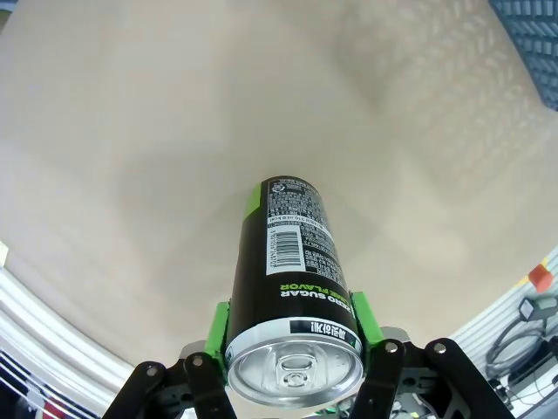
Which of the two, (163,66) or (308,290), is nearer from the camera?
(308,290)

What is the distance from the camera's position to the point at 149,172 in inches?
9.33

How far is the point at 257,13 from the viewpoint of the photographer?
7.15 inches

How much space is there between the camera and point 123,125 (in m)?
0.22

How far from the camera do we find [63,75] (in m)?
0.19

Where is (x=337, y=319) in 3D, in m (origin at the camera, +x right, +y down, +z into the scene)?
(0.019, 0.034, 0.111)

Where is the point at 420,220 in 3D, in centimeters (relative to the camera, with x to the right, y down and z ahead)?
(12.1, -0.5, 26.4)

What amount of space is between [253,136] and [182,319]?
209 millimetres

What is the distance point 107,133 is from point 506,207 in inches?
14.51

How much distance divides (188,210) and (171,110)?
84 millimetres

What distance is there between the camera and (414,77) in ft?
0.67

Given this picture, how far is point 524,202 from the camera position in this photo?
0.842 ft

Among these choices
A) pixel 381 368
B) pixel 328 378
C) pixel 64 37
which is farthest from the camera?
pixel 64 37

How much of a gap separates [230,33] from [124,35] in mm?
82

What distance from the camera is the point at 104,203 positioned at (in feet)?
0.82

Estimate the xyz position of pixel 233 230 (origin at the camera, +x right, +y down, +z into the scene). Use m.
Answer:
(-0.044, 0.003, 0.265)

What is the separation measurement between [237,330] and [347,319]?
42 mm

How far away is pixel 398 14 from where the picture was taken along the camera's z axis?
181mm

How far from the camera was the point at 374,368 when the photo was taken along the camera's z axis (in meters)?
0.09

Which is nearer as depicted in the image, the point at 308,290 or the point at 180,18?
the point at 308,290

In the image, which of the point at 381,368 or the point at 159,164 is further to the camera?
the point at 159,164

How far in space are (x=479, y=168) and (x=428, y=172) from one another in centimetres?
5.2

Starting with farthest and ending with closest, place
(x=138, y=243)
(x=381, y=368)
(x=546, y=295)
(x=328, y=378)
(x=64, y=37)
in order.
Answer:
(x=546, y=295)
(x=138, y=243)
(x=64, y=37)
(x=328, y=378)
(x=381, y=368)
